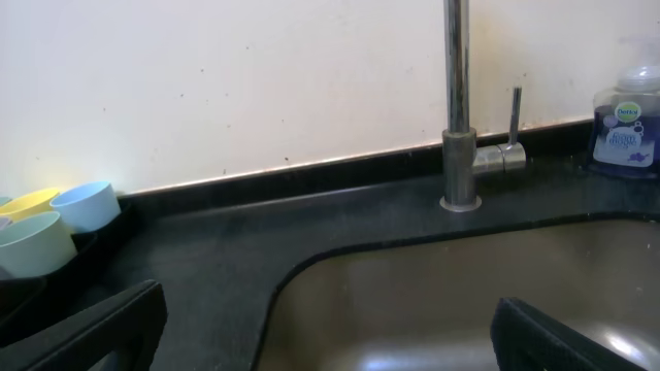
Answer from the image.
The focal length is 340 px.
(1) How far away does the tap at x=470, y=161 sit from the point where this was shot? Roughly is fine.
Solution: Around 0.39m
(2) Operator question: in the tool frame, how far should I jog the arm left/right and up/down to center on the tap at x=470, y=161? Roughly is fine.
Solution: 0.16m right, 0.08m down
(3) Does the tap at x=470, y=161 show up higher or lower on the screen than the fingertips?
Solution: Higher
